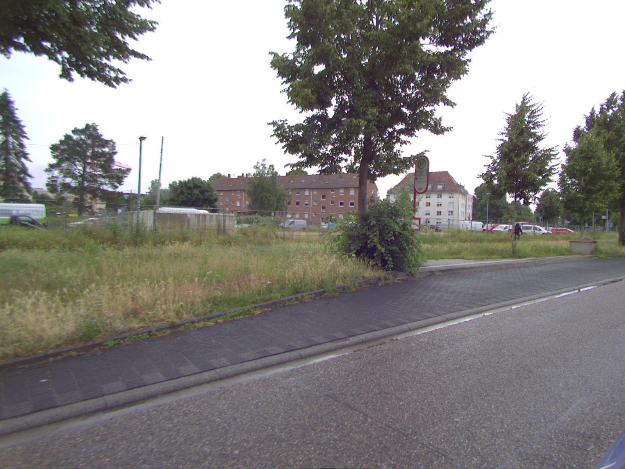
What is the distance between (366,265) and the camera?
10.2 meters

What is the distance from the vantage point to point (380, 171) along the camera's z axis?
12154 mm

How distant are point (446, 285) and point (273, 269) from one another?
165 inches

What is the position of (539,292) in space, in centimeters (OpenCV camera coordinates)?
(525, 129, 873)

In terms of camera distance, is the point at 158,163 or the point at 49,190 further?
the point at 49,190

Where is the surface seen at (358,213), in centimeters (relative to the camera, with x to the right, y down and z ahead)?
(131, -59, 1098)

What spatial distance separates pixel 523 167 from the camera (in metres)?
16.6

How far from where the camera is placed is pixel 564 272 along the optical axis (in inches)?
505

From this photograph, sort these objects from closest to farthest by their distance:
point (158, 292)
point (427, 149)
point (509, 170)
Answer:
point (158, 292), point (427, 149), point (509, 170)

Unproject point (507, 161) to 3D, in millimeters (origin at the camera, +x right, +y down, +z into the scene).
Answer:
(9327, -3337, 18036)

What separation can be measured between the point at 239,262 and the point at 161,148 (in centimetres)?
3260

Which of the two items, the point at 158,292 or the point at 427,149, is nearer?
the point at 158,292

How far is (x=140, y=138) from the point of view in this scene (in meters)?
16.6

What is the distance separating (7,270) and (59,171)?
7404 centimetres

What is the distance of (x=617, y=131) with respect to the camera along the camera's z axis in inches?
1067

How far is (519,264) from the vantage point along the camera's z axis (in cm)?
1440

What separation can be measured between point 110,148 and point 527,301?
75573 mm

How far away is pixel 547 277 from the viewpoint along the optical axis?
37.6ft

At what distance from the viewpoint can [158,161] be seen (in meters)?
38.0

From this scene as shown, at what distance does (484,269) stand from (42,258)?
12.7 meters

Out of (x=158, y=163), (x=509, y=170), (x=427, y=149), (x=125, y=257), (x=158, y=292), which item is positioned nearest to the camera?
(x=158, y=292)

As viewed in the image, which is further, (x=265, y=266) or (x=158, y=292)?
(x=265, y=266)

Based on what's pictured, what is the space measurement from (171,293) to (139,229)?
1353 centimetres
